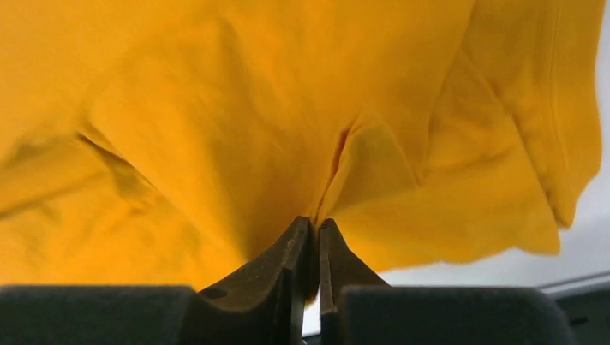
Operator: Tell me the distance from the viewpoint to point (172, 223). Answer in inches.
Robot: 8.7
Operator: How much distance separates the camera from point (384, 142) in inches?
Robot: 7.5
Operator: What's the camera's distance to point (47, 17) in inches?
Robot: 6.9
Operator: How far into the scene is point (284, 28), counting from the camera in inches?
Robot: 6.9
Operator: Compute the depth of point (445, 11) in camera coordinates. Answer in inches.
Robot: 6.5
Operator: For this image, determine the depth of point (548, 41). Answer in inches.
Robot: 6.8
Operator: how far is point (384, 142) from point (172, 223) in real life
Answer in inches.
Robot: 5.1
